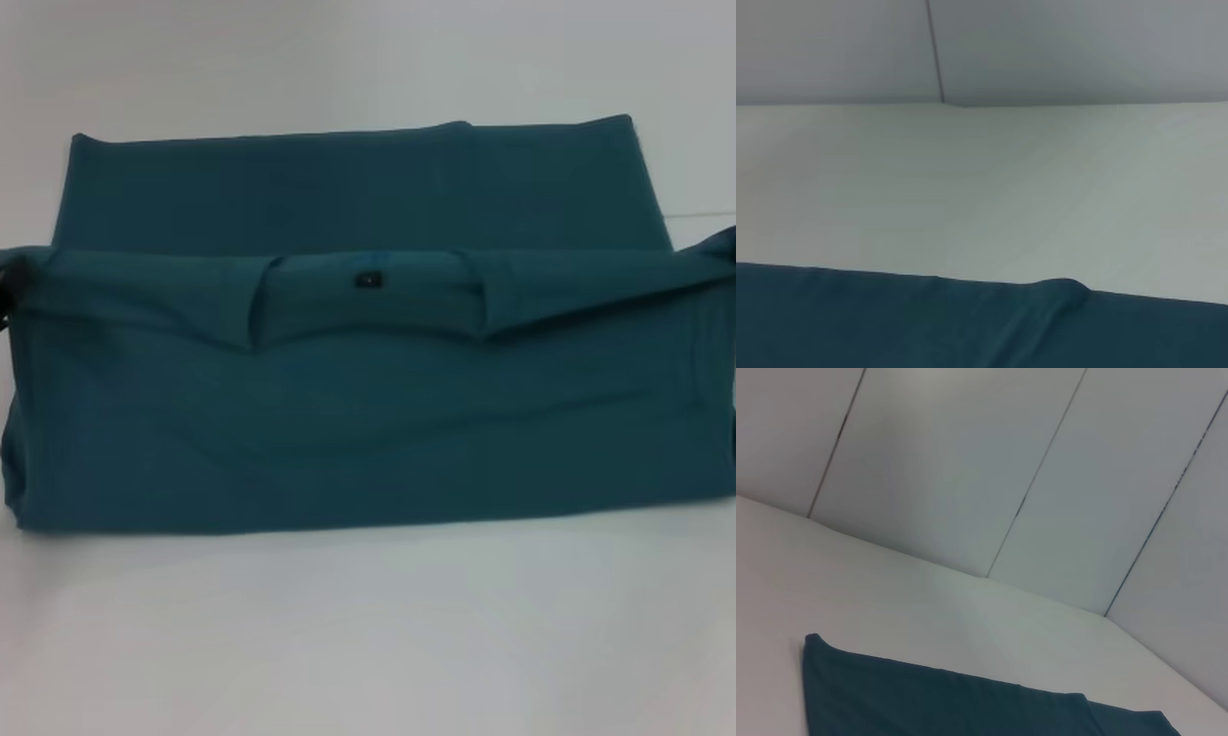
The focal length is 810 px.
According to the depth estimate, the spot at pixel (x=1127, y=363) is 45.7 cm from the camera.
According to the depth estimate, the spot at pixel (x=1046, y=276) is 57.0 cm from the camera.
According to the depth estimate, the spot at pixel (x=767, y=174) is 88.5 cm from the camera.
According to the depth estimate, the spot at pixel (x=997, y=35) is 96.4 cm from the camera.
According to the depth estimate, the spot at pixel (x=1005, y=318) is 52.3 cm from the camera.
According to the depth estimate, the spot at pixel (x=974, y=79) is 100.3 cm from the camera.
